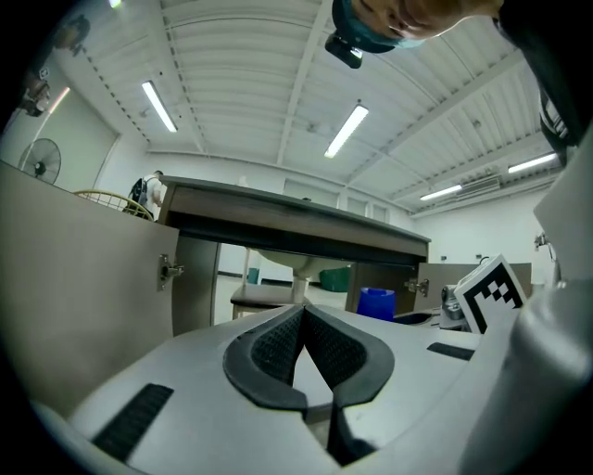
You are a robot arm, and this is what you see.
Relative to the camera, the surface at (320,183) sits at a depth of 138.4 in.
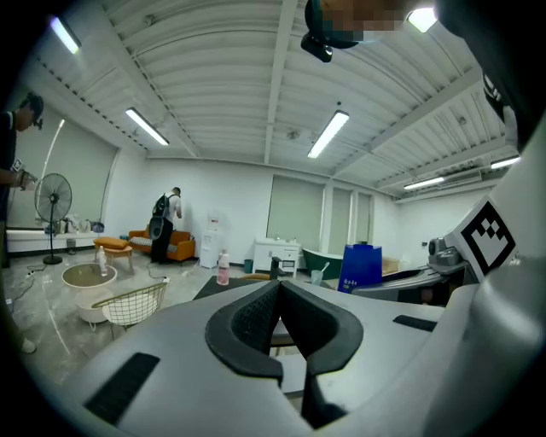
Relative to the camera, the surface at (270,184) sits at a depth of 129.2 in.
